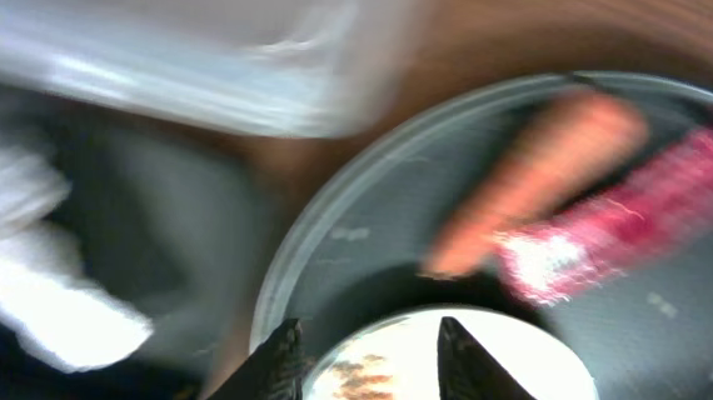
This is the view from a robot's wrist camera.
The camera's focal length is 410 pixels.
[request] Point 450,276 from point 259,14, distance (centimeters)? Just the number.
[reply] 17.7
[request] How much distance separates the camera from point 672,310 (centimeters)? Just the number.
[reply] 24.1
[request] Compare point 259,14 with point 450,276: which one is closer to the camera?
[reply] point 259,14
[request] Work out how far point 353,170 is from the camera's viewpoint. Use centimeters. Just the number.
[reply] 22.4
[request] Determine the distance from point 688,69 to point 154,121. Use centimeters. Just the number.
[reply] 28.4
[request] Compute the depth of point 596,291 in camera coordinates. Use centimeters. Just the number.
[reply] 23.7
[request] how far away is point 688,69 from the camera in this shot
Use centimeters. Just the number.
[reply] 20.2
